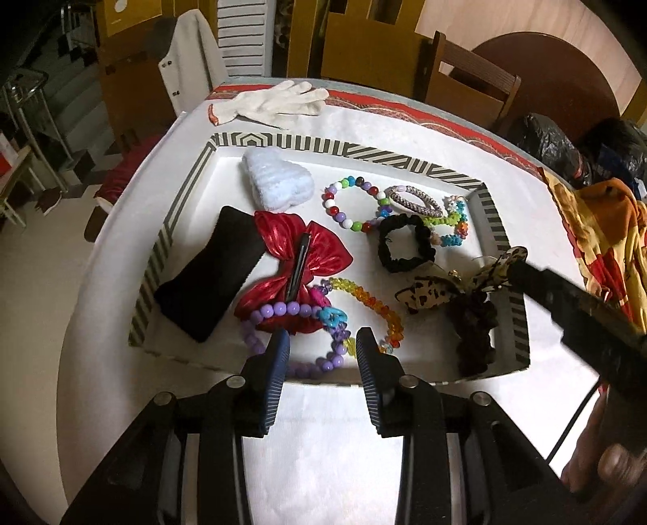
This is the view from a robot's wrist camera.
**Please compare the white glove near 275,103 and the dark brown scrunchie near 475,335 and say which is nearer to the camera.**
the dark brown scrunchie

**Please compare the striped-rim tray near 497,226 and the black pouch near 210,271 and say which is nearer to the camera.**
the black pouch

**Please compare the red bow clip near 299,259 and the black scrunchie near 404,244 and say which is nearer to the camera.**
the red bow clip

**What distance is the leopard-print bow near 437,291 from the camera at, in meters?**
0.187 m

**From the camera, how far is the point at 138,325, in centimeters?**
13.8 cm

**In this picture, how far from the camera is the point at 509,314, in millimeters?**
199 mm

